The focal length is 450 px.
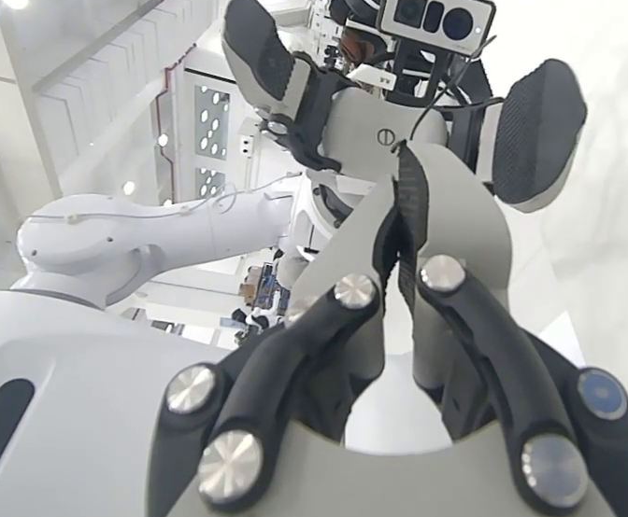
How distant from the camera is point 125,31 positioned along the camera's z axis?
16.135 feet

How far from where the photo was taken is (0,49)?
367.8 cm

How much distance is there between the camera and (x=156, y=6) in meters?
5.326

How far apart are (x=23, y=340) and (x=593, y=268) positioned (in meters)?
0.460

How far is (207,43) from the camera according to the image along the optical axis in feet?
19.481

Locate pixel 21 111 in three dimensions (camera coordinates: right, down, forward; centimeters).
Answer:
(-242.3, -131.5, 399.4)

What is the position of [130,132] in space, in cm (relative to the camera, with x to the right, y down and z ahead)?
(-224.2, -168.4, 573.1)

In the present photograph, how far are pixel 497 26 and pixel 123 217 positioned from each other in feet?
1.780

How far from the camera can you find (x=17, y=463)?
0.383m

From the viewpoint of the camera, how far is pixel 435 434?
0.433 metres

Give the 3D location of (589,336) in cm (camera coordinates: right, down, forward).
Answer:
(16.8, 4.7, 23.8)

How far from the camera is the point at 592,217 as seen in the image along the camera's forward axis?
0.246 m

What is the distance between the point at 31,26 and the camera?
4.227 m

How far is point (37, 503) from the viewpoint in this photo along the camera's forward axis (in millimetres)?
373

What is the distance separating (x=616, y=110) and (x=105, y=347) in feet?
1.551
